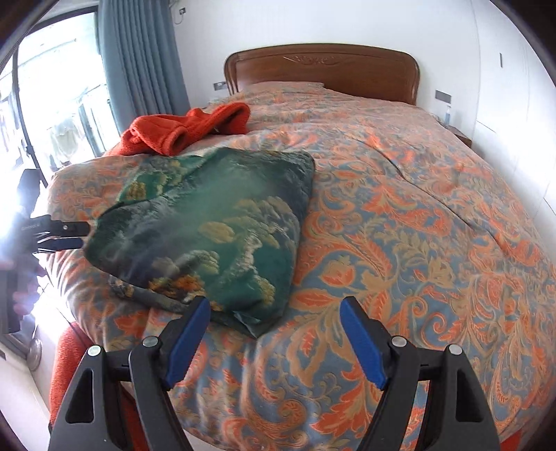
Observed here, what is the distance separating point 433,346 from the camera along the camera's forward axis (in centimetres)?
14.8

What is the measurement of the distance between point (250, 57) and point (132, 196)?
190.0 centimetres

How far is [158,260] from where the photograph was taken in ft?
0.65

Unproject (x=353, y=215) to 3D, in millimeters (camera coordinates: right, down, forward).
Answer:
(121, -37, 312)

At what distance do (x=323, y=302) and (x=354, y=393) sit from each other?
10.4 cm

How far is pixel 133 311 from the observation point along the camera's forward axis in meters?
0.24

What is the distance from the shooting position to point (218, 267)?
19.8cm

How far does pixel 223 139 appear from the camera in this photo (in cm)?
67.6

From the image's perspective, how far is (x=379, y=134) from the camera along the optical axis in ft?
2.03

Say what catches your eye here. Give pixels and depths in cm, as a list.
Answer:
- bed [370,190]: 35.5 cm
- wooden headboard [323,69]: 126.9 cm

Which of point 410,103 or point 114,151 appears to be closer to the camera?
point 114,151

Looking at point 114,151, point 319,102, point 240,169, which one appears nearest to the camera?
point 240,169

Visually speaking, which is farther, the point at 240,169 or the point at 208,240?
the point at 240,169

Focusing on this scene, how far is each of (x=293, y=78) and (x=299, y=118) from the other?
0.97 m

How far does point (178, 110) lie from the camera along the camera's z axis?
189.6 cm

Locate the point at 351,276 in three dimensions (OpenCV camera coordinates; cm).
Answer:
(8.8, 4.3, 23.4)

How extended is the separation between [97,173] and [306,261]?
1.899 ft

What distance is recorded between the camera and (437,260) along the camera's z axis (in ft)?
0.73
